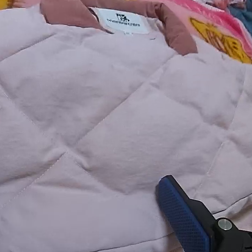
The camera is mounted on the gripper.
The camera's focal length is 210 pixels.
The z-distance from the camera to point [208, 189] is 129mm.
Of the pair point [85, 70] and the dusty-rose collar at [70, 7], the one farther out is the dusty-rose collar at [70, 7].
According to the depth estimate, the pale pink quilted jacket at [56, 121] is 113mm from the camera.
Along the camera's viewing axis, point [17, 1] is 262mm out.
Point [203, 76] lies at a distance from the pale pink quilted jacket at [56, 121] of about 136mm.
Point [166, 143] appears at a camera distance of 130mm.
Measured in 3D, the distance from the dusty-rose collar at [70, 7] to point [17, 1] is 123mm.
